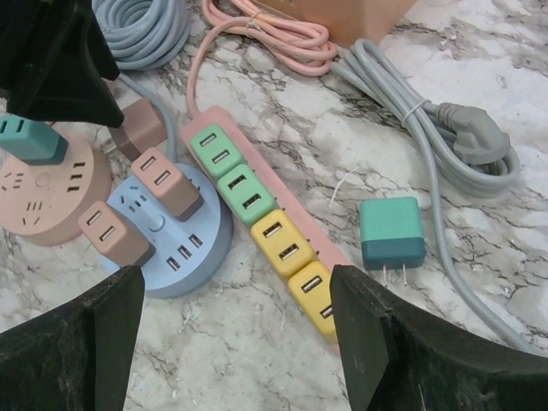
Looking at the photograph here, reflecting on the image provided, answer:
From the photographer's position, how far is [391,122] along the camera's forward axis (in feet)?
1.181

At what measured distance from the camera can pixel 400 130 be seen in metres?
0.355

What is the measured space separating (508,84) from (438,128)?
0.078 m

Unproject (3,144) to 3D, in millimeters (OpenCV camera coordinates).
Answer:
(-230, -52, 358)

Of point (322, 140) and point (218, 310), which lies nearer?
point (218, 310)

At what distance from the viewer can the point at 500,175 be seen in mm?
300

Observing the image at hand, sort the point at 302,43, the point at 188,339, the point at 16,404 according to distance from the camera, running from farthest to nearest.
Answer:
the point at 302,43, the point at 188,339, the point at 16,404

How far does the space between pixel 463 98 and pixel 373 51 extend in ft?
0.269

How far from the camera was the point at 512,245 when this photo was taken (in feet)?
0.988

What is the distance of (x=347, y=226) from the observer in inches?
13.09

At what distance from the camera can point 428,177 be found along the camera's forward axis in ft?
1.033

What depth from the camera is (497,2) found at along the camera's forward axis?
38.5 centimetres

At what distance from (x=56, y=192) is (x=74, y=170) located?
25mm

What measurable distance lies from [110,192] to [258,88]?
0.549 ft

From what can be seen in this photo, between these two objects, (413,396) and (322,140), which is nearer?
(413,396)

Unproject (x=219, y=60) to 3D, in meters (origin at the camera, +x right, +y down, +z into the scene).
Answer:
(-0.055, -0.143, 0.431)

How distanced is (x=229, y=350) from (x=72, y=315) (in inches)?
9.25

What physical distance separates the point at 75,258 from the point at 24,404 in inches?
13.28

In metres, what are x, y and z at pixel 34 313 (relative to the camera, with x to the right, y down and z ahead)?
(-0.209, 0.094, 0.363)

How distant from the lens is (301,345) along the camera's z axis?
305 millimetres

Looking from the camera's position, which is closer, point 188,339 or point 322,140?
point 188,339

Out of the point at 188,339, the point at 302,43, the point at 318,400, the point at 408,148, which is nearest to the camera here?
the point at 318,400

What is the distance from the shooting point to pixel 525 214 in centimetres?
30.7
